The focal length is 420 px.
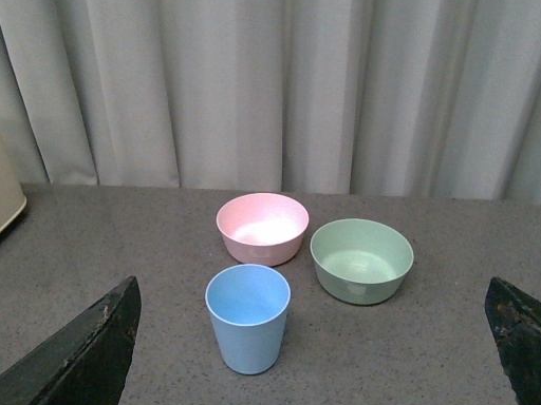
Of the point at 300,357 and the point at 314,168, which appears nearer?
the point at 300,357

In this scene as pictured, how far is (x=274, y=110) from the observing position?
0.628 metres

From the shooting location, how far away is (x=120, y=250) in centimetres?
57.0

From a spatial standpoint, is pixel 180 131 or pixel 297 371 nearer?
pixel 297 371

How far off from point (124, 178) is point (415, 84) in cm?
48.8

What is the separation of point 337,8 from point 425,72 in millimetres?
158

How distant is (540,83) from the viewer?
60.2 cm

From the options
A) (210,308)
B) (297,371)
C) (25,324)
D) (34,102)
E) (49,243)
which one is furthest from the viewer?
(34,102)

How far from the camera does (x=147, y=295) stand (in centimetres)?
49.6

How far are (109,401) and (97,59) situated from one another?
23.15 inches

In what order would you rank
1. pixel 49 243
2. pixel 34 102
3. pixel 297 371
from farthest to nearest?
1. pixel 34 102
2. pixel 49 243
3. pixel 297 371

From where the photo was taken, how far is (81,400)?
75 millimetres

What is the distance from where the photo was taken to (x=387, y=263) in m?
0.523

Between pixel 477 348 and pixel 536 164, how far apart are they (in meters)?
0.406

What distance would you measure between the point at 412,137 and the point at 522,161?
0.673ft

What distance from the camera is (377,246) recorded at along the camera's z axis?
53.8 centimetres

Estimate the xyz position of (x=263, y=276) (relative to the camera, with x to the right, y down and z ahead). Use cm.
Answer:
(-0.7, 7.4, 41.9)

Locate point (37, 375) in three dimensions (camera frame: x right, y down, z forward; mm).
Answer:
(-38, 28, 68)

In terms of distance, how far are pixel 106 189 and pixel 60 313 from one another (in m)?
0.282

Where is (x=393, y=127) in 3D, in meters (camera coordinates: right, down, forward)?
(0.195, -0.120, 0.664)

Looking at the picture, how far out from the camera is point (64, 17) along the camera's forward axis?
58.7 cm

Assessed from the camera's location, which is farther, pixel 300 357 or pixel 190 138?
pixel 190 138

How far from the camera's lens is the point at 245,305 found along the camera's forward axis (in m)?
0.434
